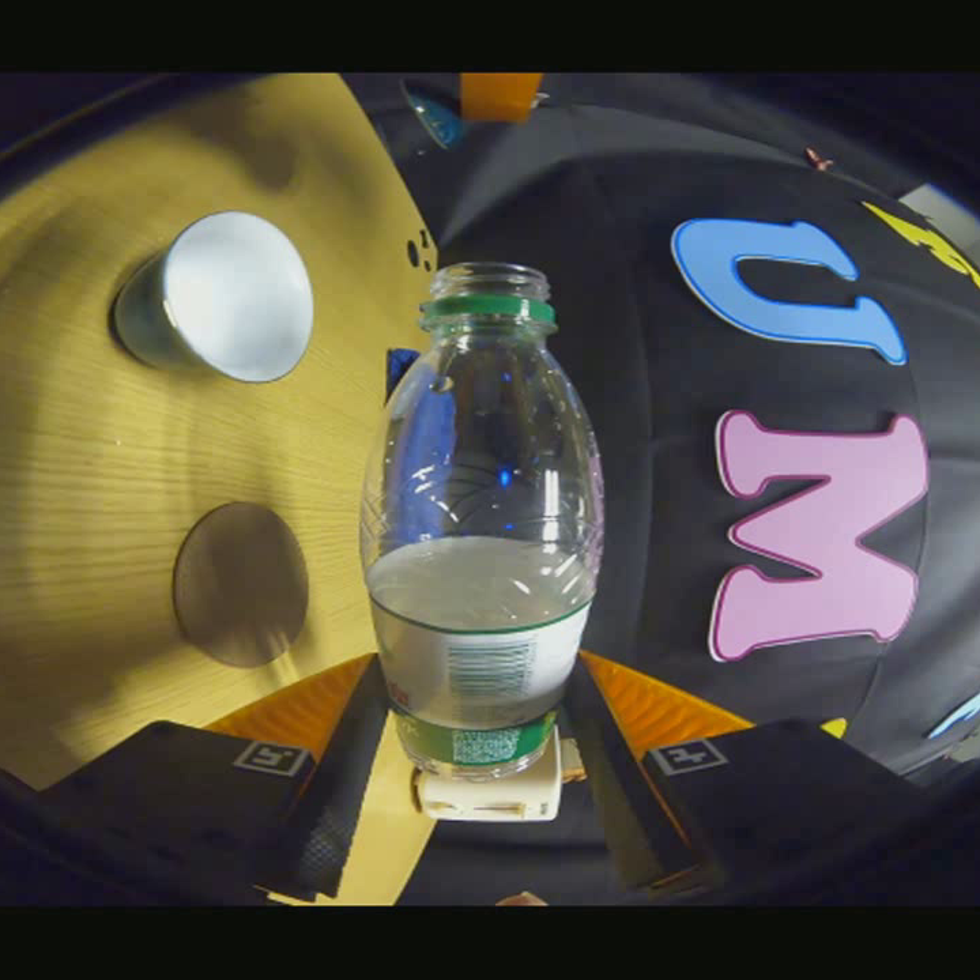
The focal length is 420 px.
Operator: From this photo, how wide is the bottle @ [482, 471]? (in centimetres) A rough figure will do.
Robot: Probably around 6cm.
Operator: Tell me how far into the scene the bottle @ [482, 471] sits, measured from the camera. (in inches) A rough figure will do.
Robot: Somewhere near 4in.
